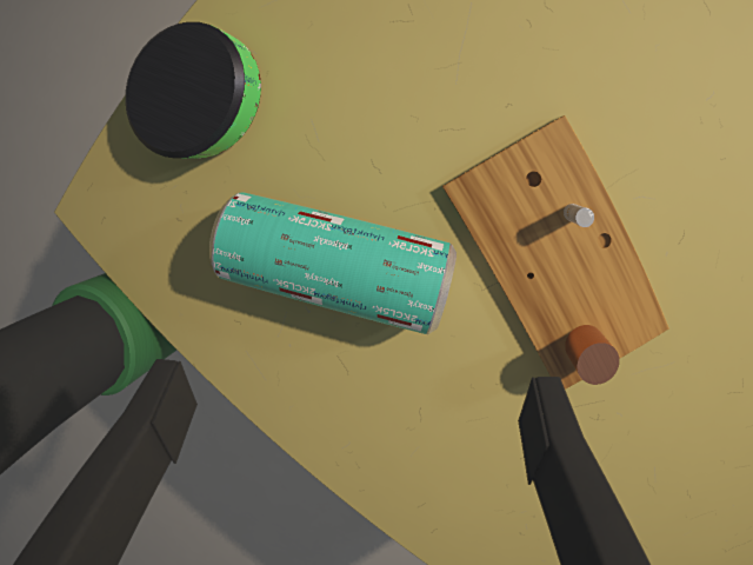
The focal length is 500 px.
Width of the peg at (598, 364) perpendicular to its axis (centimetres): 2.6
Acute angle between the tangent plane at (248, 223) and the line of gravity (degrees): 56
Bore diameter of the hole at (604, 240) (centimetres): 0.9
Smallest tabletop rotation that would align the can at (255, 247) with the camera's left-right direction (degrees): 13
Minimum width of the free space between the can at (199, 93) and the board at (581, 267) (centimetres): 12.4
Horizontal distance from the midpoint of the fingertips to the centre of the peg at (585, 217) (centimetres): 9.9
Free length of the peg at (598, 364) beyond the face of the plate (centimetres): 3.3
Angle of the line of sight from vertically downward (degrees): 16
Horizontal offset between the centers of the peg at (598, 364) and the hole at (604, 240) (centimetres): 6.6
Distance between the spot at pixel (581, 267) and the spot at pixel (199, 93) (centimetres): 24.8
